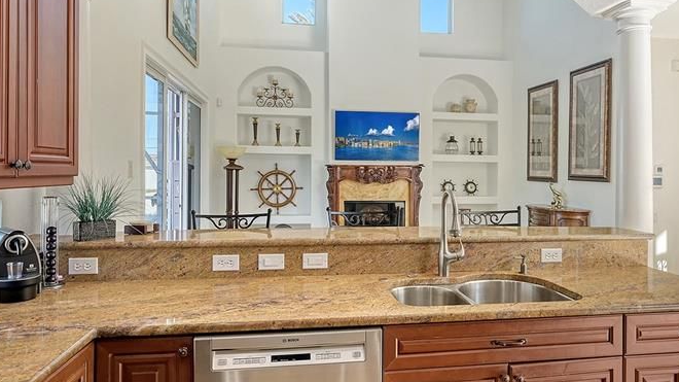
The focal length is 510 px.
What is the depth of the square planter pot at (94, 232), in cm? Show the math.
Opposite edges: (72, 231), (116, 229)
Real size ≈ 19.6 cm
Size in the image = sqrt((116 - 72)^2 + (231 - 229)^2) = 44 px
Distance = focal length * real size / size in the image = 510 * 19.6 / 44 = 227.2 cm
